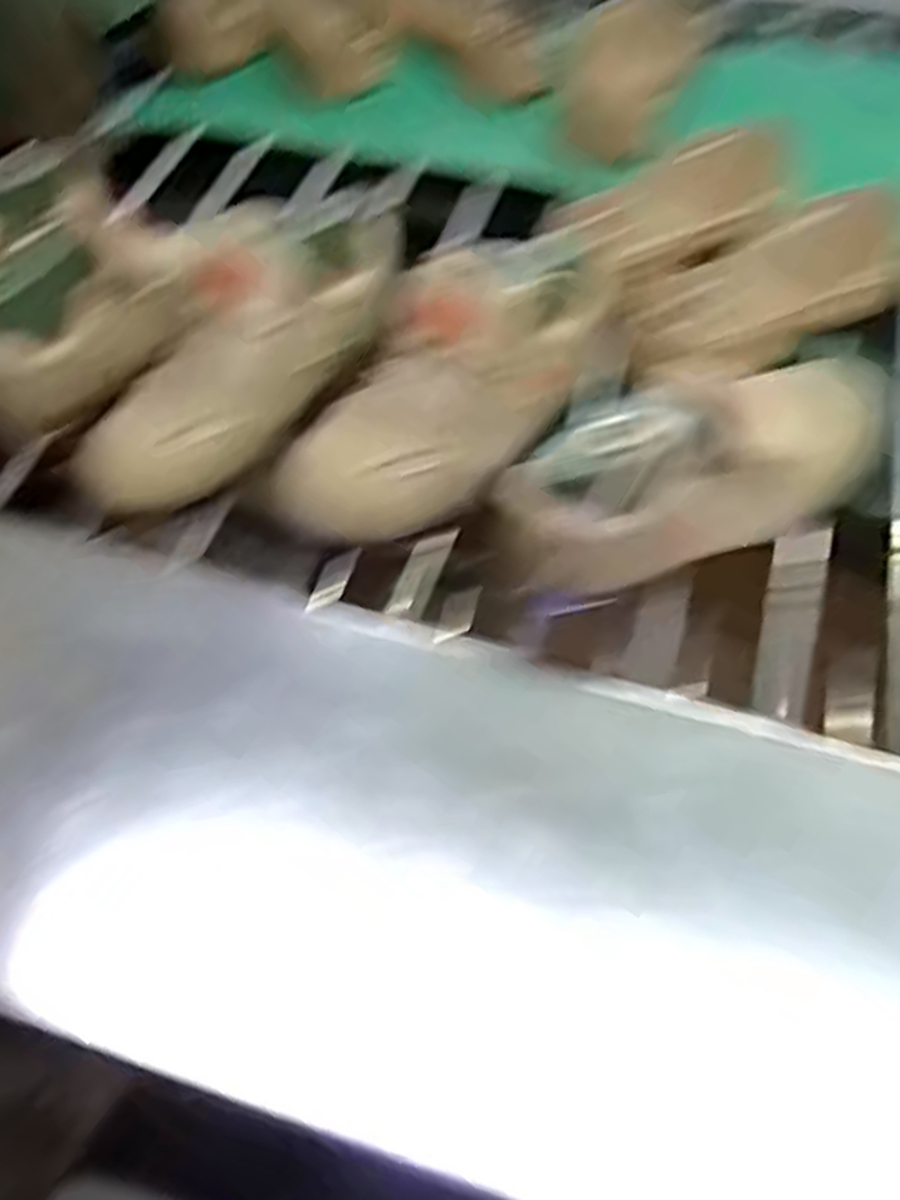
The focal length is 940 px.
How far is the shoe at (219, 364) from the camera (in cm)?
59.2
